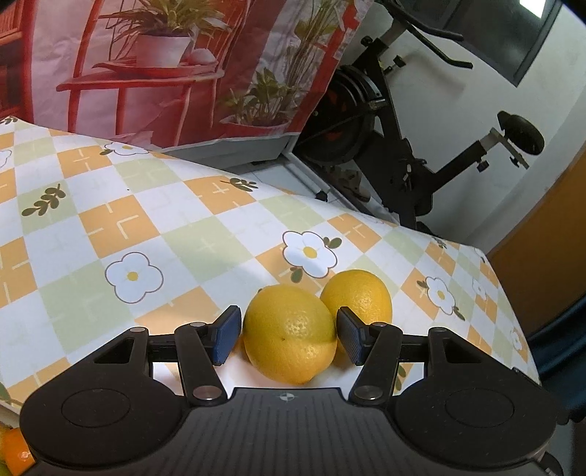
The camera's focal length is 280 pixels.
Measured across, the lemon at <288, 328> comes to 5 cm.
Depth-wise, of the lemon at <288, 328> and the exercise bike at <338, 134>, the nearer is the lemon.
